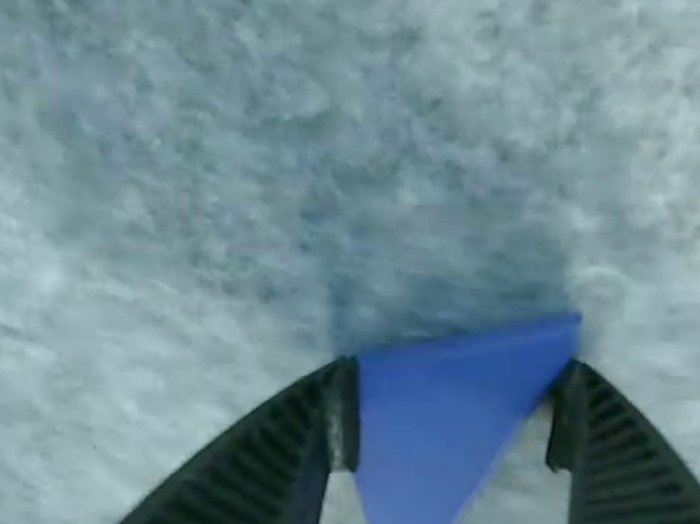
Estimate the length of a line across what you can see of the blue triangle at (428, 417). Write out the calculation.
Physical size ≈ 2.7 cm
Edge pixels: (359, 368), (492, 462)
Apparent size = √((492 - 359)² + (462 - 368)²) = 163 px
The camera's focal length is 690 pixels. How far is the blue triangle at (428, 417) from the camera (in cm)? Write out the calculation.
Depth = focal length × physical size / apparent size = 690 × 2.7 / 163 = 11.4 cm
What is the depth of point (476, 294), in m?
0.110
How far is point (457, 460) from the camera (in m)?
0.113
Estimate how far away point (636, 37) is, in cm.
9.7
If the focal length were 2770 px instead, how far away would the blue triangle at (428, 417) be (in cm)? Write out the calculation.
Depth = focal length × physical size / apparent size = 2770 × 2.7 / 163 = 45.9 cm
